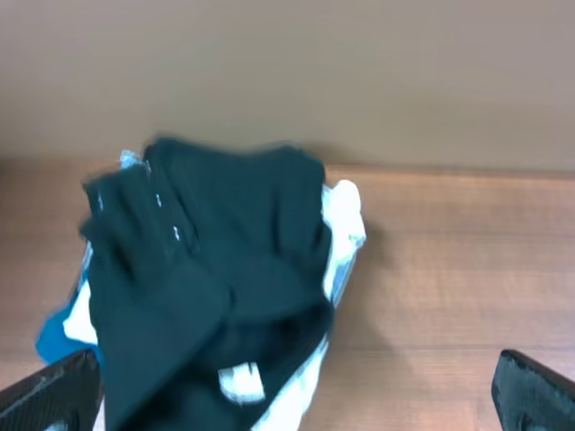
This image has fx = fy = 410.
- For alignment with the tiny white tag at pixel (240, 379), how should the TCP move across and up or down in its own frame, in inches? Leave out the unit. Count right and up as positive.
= -1.7, -6.3
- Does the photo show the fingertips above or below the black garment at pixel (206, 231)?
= below
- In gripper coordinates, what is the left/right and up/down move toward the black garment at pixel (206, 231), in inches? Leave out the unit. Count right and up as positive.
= -2.9, -2.8
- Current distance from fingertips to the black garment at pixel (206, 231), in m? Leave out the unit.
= 0.237
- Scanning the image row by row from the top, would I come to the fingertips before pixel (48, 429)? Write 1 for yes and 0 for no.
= 1
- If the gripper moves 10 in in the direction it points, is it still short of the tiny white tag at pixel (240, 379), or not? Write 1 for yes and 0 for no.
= 0
